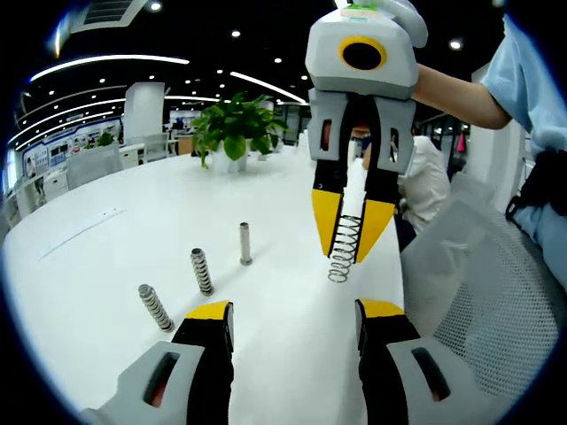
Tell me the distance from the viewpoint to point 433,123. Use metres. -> Roughly 3.390 m from the viewpoint.
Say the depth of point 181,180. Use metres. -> Point 181,180 sits about 0.556 m away.
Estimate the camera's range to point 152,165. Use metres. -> About 0.771 m from the camera.
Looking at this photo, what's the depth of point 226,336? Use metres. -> About 0.075 m from the camera.
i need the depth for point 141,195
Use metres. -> The camera is 0.415 m from point 141,195.
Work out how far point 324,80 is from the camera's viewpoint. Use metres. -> About 0.109 m.
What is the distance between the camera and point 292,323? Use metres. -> I'd estimate 0.170 m.
